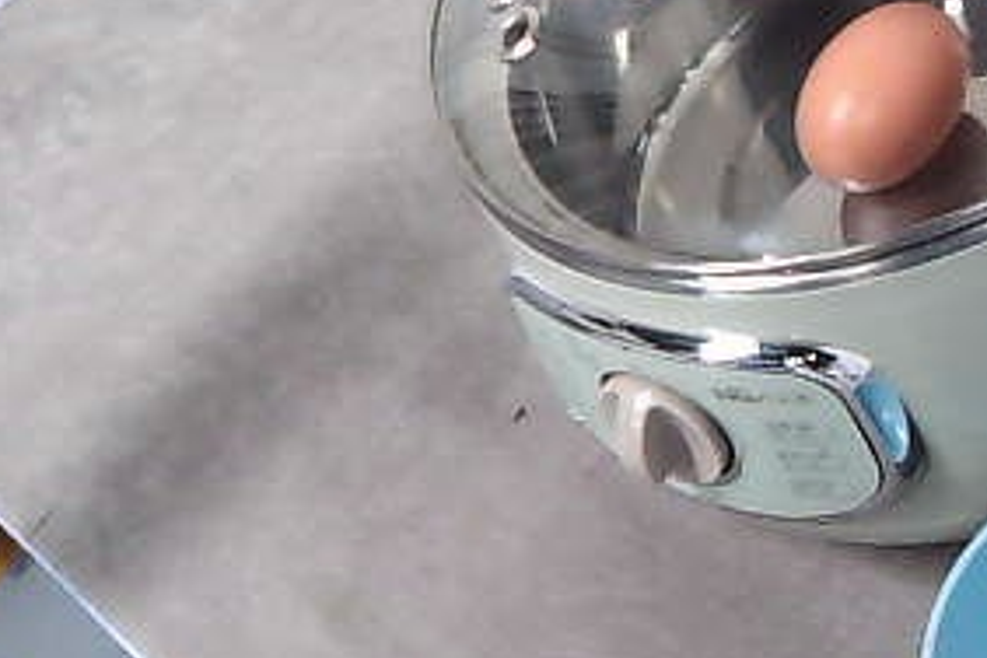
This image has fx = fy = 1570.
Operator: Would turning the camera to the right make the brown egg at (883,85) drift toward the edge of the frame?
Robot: no
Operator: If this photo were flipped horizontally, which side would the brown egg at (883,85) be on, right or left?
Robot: left
